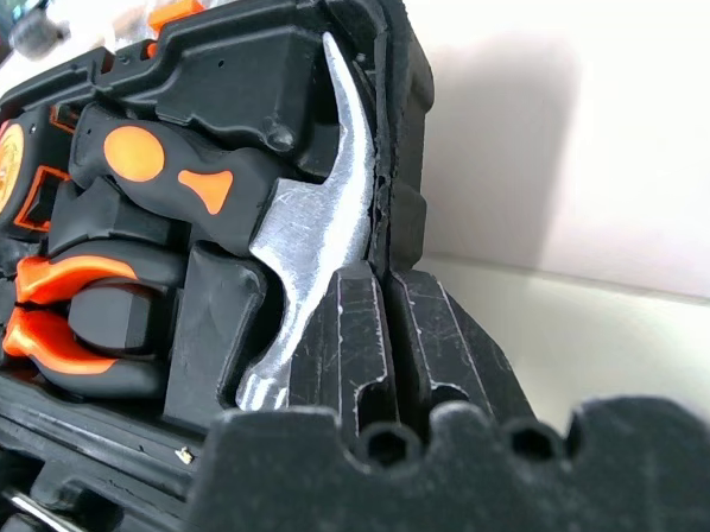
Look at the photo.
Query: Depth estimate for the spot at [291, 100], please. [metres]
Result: Approx. 0.128 metres
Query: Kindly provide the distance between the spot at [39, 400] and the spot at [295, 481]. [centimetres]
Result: Approx. 15.1 centimetres
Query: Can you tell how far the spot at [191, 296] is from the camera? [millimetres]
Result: Approx. 136 millimetres
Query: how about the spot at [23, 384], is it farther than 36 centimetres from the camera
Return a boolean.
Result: False
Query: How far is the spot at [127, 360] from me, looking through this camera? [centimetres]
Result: Approx. 14.7 centimetres
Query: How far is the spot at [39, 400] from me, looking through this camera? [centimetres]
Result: Approx. 15.5 centimetres
